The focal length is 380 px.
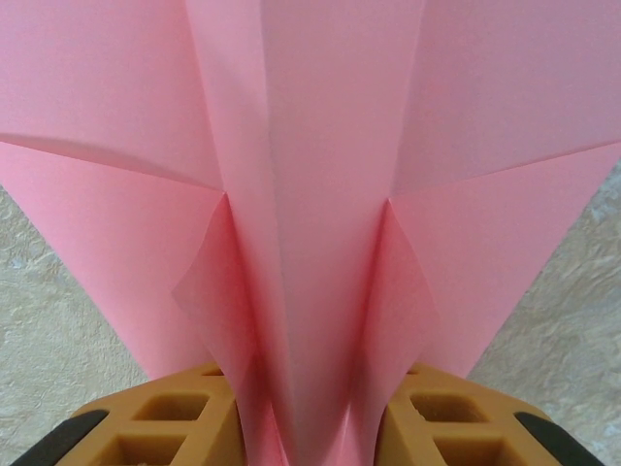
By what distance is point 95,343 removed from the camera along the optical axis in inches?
3.95

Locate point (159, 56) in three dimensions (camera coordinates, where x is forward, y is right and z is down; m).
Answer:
(0.079, -0.031, -0.036)

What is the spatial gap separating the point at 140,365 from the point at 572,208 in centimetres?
10.8

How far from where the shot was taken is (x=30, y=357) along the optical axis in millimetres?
103

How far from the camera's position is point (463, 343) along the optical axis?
0.088m

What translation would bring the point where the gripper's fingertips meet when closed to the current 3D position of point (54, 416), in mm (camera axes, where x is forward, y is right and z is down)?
(10, -70, 17)

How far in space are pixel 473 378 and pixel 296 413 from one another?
44mm

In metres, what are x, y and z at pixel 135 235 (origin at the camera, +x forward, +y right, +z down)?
(0.087, -0.039, 0.001)

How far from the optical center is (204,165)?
0.083m

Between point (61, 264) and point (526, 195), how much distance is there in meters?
0.114

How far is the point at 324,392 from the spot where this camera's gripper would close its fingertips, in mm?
15

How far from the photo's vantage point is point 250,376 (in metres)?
0.078

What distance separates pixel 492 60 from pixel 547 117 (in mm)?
17

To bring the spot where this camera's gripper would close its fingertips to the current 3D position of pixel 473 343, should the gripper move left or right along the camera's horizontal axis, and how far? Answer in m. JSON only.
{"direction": "right", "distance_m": 0.038}

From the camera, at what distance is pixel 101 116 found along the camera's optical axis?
0.082m

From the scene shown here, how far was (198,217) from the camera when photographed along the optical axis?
86mm

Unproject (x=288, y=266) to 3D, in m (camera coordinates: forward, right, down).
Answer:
(0.071, -0.004, 0.007)

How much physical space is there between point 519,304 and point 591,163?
0.034 meters

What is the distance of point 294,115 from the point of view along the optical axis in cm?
6.8

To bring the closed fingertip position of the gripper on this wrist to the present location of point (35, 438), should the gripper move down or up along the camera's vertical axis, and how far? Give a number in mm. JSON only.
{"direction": "down", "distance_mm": 24}

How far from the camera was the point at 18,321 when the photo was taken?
0.102 metres

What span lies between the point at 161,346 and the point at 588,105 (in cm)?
11.1
